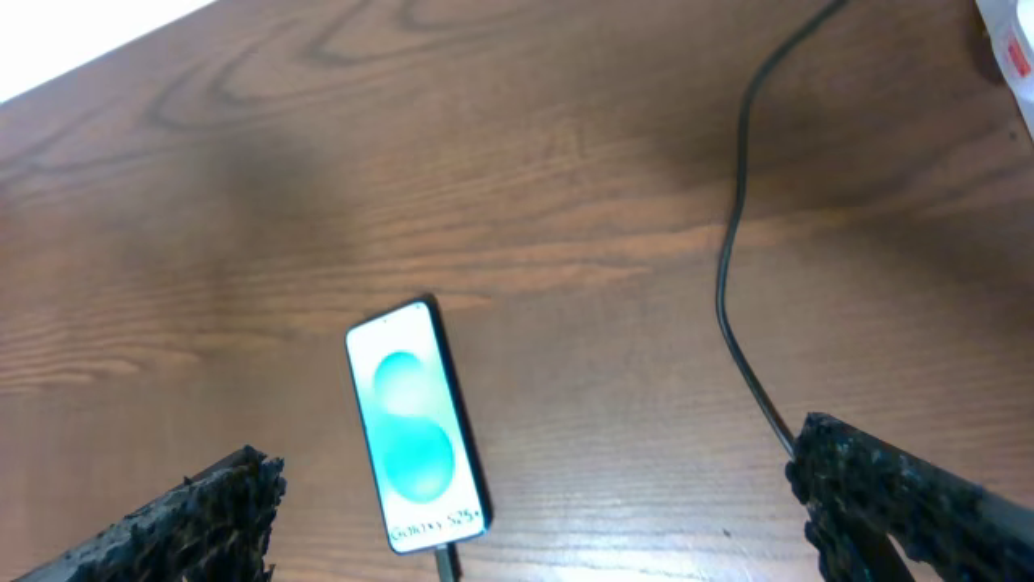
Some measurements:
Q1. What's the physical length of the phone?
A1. Approximately 0.157 m

